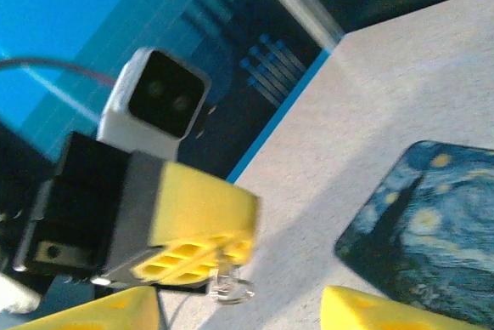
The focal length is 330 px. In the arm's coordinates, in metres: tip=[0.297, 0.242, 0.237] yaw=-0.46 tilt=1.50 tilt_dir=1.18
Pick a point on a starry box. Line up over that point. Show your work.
Starry box: pixel (436, 219)
Spot straight below the gripper: below the image
Offset right in the image: about 0.051 m
Offset up in the image: about 0.123 m
Image right, in the arm's axes = (cos(yaw), sin(yaw)) = (cos(-0.46), sin(-0.46)) = (0.896, -0.444)
Image up, in the arm's axes = (-sin(yaw), cos(yaw)) = (0.444, 0.896)
Move = offset right * image right + offset up * image up = 0.051 * (0.896, -0.444) + 0.123 * (0.444, 0.896) = (0.100, 0.088) m
Target = tip + move = (0.297, 0.242) + (0.100, 0.088) = (0.397, 0.330) m
Length of the move = sqrt(0.100^2 + 0.088^2) = 0.133 m
Already lined up (within 0.02 m)? 0.133 >= 0.02, so no
